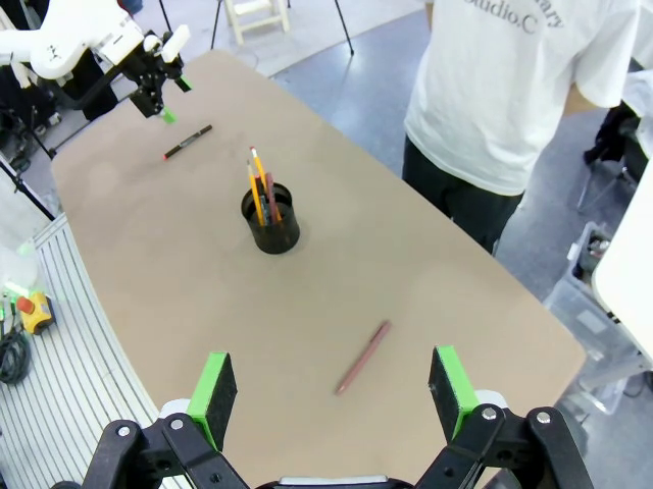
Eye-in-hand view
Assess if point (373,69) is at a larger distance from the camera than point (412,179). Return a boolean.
true
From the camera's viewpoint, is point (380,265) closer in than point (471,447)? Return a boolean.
false
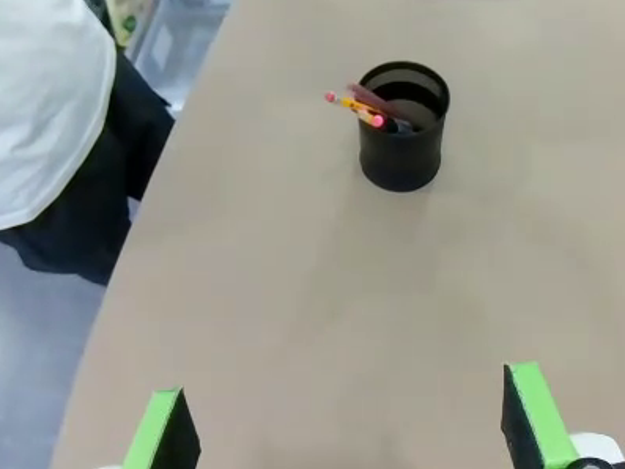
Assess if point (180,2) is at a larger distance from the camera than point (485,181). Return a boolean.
true
